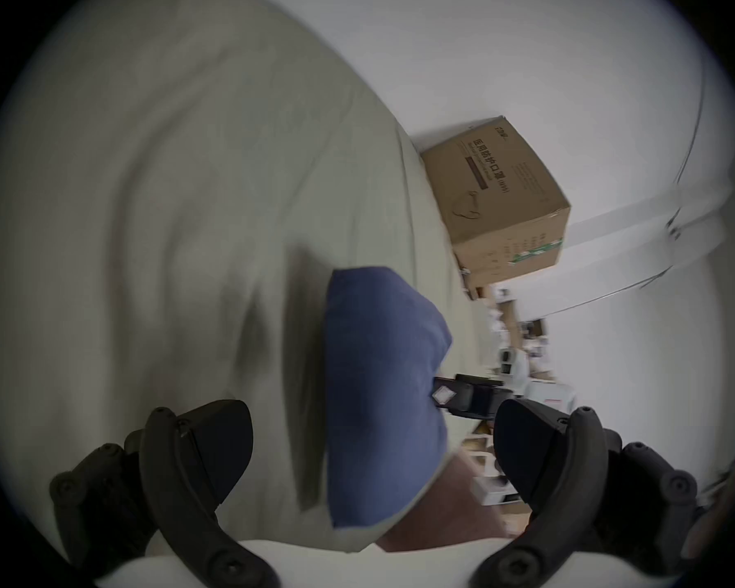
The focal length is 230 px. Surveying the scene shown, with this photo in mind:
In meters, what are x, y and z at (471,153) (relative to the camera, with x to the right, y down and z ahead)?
(0.466, -0.638, 0.860)

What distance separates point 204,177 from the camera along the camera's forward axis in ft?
0.336

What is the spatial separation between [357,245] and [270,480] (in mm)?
202

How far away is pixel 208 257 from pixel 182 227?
0.021m

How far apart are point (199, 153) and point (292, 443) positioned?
0.180 m

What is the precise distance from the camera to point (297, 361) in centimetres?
13.2

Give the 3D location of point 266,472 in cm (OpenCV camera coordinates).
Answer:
(-5.3, 9.3, 9.1)

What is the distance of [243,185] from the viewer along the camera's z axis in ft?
0.411

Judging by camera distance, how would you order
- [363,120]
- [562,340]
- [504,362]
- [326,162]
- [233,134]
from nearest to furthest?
[233,134] < [326,162] < [504,362] < [363,120] < [562,340]

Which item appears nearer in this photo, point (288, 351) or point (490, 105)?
point (288, 351)

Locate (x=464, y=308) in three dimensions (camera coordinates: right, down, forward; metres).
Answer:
(0.304, 0.044, 0.690)

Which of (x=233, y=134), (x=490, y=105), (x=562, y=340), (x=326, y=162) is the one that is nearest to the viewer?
(x=233, y=134)

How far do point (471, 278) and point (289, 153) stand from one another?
1068 millimetres

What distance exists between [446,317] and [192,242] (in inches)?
17.13

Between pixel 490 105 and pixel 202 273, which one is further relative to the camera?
pixel 490 105

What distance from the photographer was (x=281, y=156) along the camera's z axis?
16.3cm

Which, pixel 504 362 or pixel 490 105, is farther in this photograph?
pixel 490 105

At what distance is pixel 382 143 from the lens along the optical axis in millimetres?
440

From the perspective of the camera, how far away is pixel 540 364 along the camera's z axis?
2.210 m

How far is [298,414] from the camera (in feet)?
0.397

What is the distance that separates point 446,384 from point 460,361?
25.7 cm

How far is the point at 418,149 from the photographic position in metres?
1.021

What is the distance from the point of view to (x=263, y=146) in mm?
147
